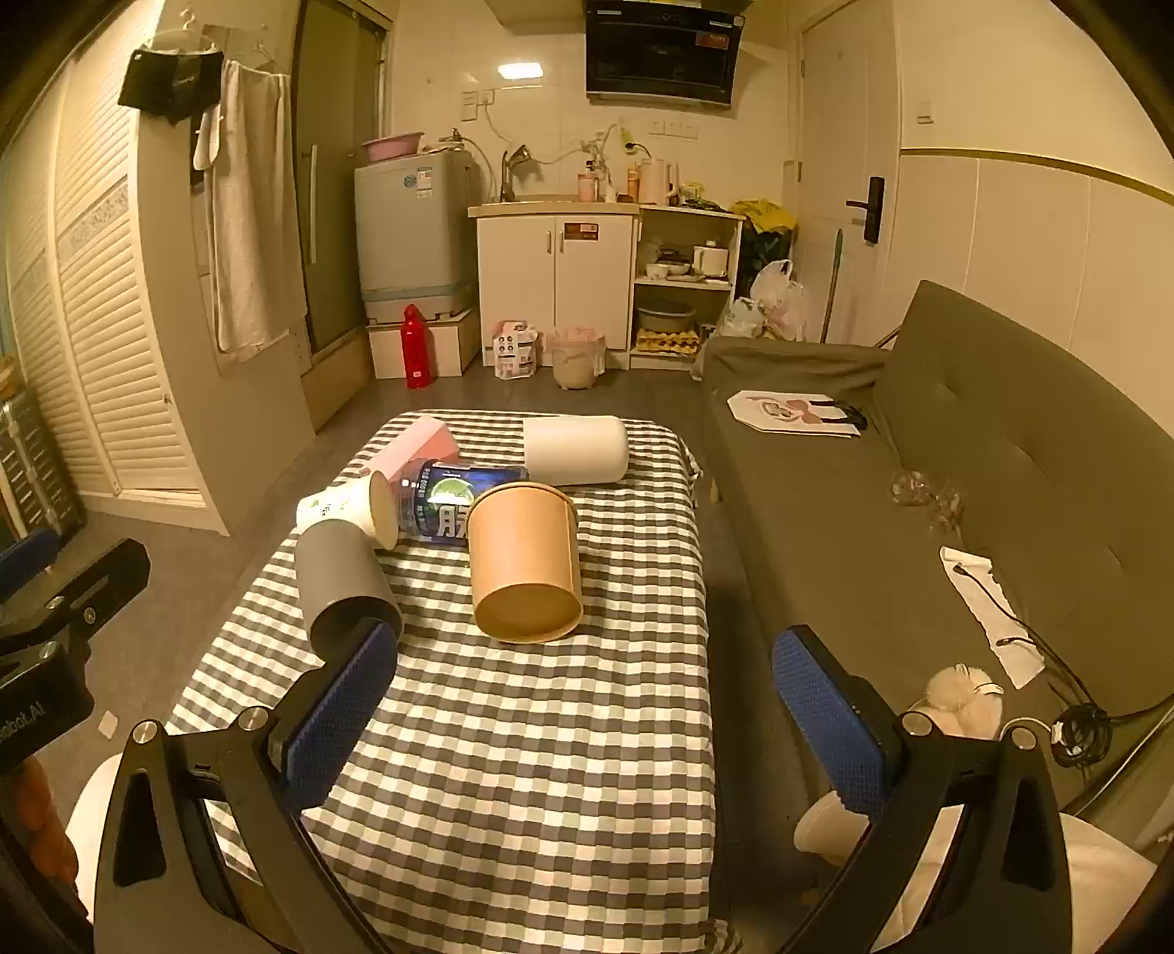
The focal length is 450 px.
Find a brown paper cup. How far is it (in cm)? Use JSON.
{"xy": [523, 548], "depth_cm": 28.8}
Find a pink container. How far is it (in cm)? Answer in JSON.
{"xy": [405, 144], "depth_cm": 148.9}
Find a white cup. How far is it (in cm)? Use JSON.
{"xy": [365, 501], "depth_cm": 34.0}
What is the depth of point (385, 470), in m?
0.411
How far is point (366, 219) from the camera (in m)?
1.581
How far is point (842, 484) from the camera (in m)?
0.846
